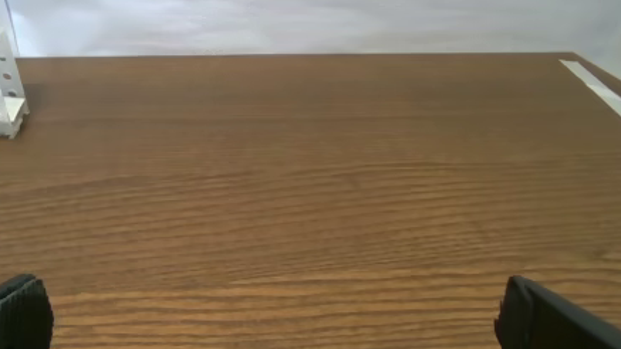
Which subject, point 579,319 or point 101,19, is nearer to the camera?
point 579,319

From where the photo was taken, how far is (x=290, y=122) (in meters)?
0.483

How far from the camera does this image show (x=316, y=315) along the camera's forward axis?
0.294 meters

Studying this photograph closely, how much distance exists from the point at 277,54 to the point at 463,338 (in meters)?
0.442

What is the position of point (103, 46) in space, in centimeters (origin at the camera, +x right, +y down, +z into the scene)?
(-26.3, -16.3, 56.4)

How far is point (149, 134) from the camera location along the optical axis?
1.441ft

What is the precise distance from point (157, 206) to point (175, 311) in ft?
0.334

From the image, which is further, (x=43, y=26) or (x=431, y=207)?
(x=43, y=26)

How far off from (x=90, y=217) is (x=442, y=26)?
1.743 ft

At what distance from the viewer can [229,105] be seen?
1.634 ft

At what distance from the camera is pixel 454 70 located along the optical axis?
24.99 inches

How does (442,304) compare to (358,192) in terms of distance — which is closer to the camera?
(442,304)

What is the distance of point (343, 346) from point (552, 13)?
62.0 cm

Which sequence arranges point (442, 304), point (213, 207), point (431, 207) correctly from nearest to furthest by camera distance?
1. point (442, 304)
2. point (213, 207)
3. point (431, 207)

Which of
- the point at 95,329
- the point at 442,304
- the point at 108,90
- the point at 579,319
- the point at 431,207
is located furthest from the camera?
the point at 108,90

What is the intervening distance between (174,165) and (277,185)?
9.5 centimetres

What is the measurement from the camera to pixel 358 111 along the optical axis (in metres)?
0.517

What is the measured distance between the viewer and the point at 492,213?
0.396m

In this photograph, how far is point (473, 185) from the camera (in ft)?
1.395

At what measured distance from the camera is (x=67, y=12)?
0.530 m

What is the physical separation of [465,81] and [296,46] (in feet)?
0.737

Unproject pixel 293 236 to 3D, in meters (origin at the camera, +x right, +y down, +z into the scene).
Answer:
(-0.013, 0.046, 0.349)

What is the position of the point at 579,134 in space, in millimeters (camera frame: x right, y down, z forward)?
(290, -44, 523)
